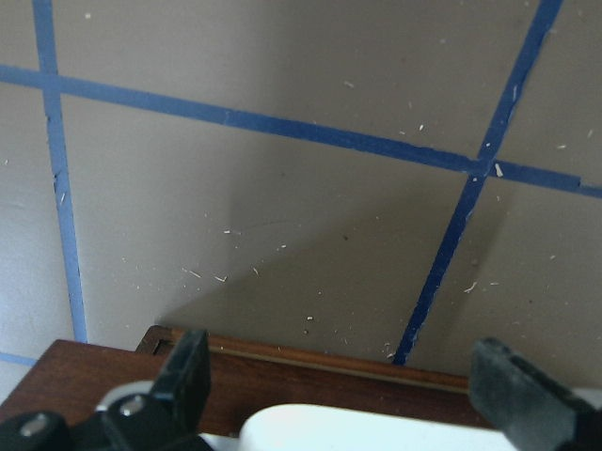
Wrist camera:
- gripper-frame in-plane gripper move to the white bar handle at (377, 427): right 1.6 centimeters, down 4.7 centimeters
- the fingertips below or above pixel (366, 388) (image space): above
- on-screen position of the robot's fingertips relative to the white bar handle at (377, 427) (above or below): above
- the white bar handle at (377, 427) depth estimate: 17.8 centimeters
